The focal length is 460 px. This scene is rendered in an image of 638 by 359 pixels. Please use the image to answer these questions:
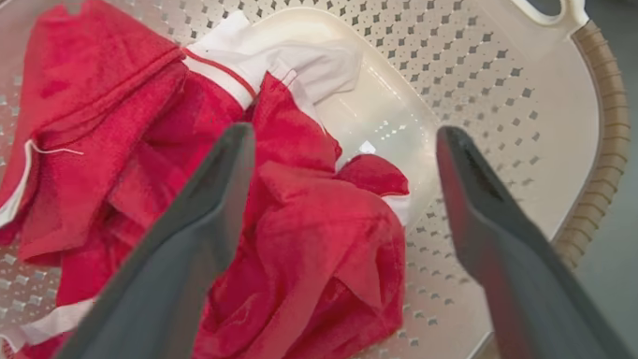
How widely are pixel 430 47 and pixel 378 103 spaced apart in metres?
0.054

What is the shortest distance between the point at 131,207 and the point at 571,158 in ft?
0.700

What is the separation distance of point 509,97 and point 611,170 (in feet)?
0.271

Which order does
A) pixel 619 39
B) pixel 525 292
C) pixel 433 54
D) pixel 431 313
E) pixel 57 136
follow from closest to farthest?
pixel 525 292 < pixel 57 136 < pixel 431 313 < pixel 433 54 < pixel 619 39

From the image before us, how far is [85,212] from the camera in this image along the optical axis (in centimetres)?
21.0

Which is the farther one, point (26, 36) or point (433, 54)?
point (433, 54)

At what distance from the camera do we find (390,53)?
313 millimetres

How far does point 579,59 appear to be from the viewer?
21.7 cm

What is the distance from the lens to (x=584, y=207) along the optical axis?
0.196 m

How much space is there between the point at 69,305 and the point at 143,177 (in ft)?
0.246

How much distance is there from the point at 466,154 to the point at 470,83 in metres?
0.206

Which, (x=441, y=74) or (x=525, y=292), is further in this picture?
(x=441, y=74)

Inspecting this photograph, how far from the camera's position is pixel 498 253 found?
78mm

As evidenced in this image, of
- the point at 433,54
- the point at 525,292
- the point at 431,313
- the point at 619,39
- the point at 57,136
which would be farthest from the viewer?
the point at 619,39

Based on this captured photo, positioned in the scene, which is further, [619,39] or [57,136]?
[619,39]

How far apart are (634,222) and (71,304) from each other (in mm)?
386

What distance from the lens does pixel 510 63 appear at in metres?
0.256

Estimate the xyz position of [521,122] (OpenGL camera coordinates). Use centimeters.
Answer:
(11.6, 3.3, -25.6)

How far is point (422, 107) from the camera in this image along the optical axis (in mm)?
317

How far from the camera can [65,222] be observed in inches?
8.33

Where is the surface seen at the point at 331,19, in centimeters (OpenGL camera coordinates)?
(0.9, 11.2, -31.3)

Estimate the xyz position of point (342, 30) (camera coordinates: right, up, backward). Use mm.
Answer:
(17, 106, -317)

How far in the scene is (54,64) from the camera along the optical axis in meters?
0.199
